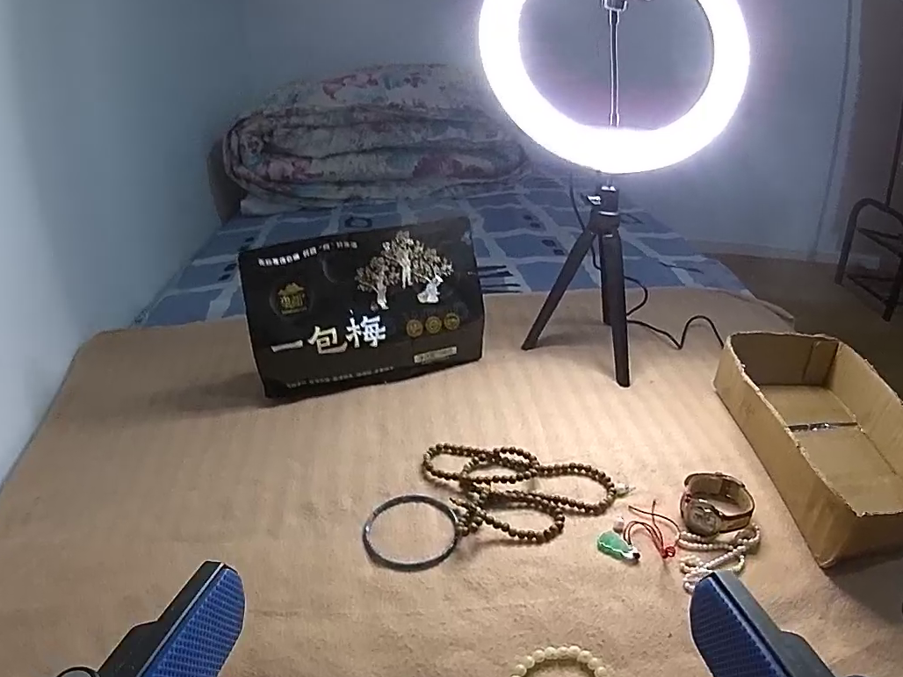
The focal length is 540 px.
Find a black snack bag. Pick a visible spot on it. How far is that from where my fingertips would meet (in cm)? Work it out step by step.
Where the fingertips would meet: pixel (458, 558), depth ≈ 13.1 cm
Black snack bag: pixel (379, 305), depth ≈ 52.4 cm
Forward = object depth - fingertip depth = 52.4 - 13.1 = 39.3 cm
Right of the fingertips ≈ -7.9 cm
Down from the fingertips ≈ -14.5 cm
Distance = √(forward² + right² + down²) = √(39.3² + (-7.9)² + (-14.5)²) = 42.6 cm
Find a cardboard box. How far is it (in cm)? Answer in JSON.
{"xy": [856, 467], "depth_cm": 42.2}
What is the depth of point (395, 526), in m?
0.397
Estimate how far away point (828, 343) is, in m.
0.505
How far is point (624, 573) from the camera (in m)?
0.356
